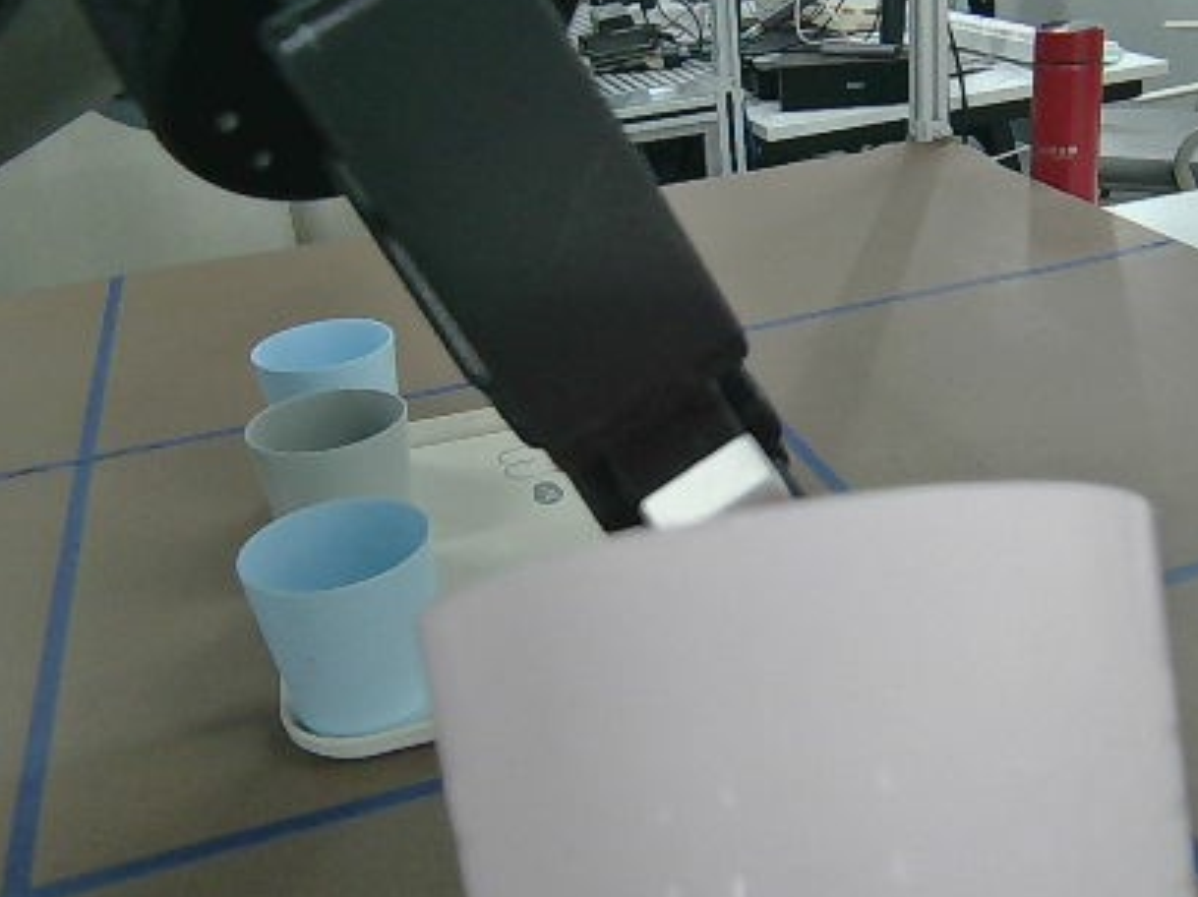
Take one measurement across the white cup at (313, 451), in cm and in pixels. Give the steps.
Real size ≈ 7.2 cm
Edge pixels: (251, 460), (409, 438)
Size in pixels = sqrt((409 - 251)^2 + (460 - 438)^2) = 160 px
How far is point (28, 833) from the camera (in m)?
0.530
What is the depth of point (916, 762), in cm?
11.2
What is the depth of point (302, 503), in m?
0.645
